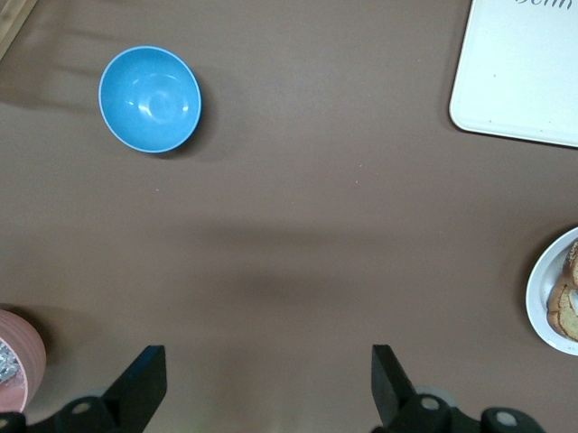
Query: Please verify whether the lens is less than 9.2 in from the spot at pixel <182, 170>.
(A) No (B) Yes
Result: A
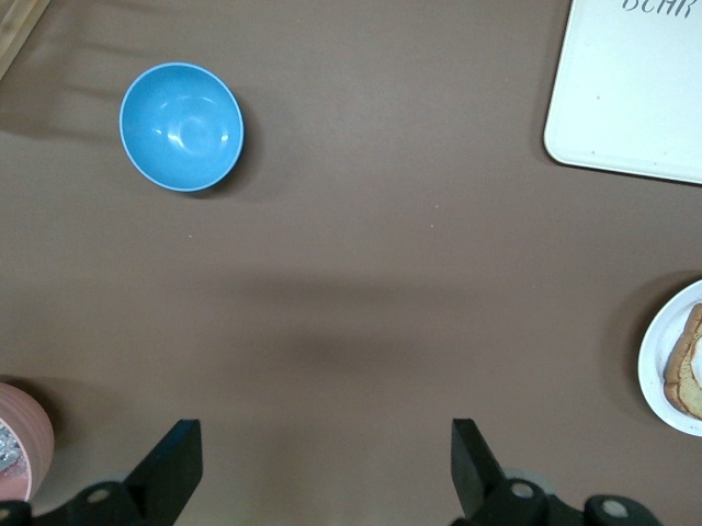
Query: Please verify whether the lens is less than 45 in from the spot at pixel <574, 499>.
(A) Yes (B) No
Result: A
